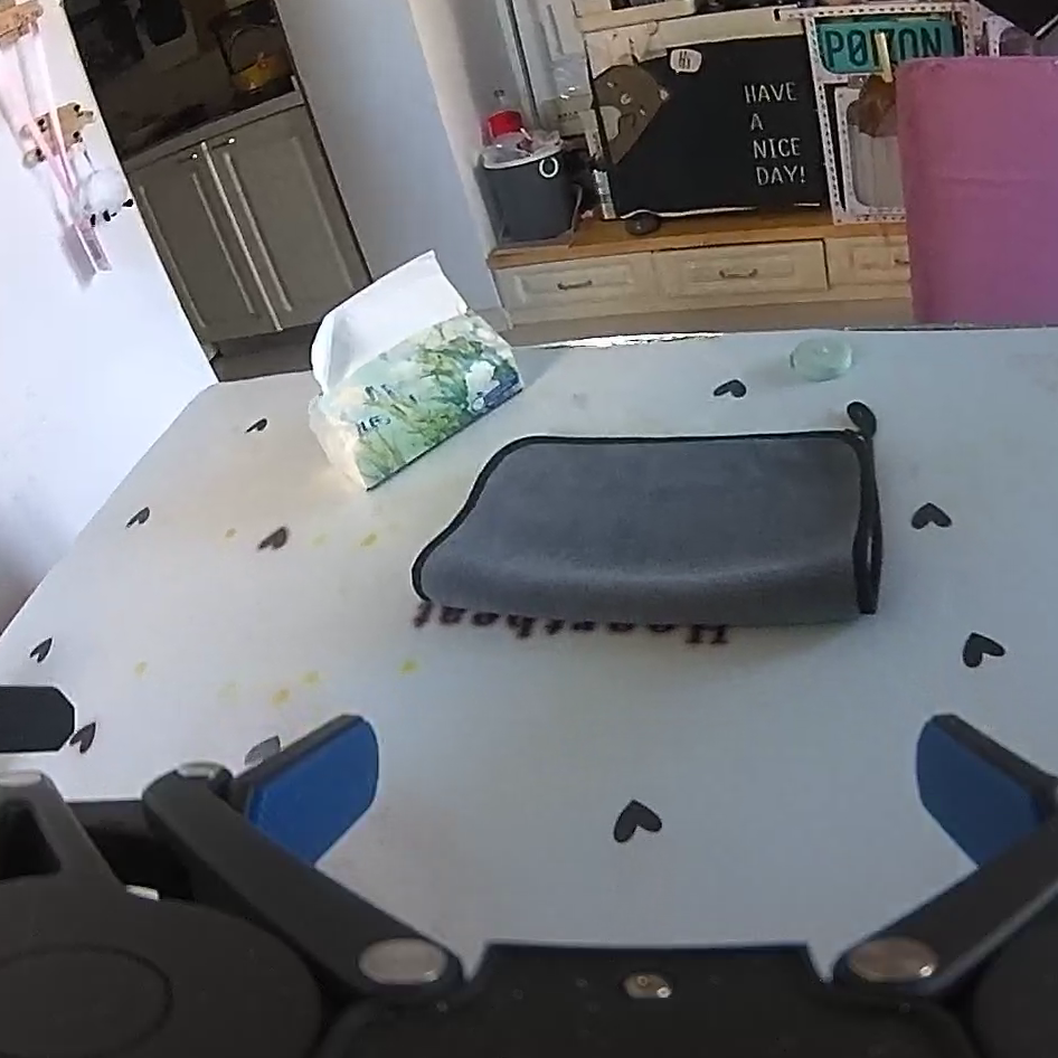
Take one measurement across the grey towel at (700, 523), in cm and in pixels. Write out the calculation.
True size ≈ 29.9 cm
Endpoints: (433, 541), (879, 511)
Apparent size = √((879 − 433)² + (541 − 511)²) = 447 px
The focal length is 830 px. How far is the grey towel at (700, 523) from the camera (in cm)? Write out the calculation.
Depth = focal length × true size / apparent size = 830 × 29.9 / 447 = 55.5 cm
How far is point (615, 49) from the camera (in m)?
1.966
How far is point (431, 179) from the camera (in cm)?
222.2
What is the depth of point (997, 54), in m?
1.643
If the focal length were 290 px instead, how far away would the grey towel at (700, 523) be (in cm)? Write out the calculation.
Depth = focal length × true size / apparent size = 290 × 29.9 / 447 = 19.4 cm
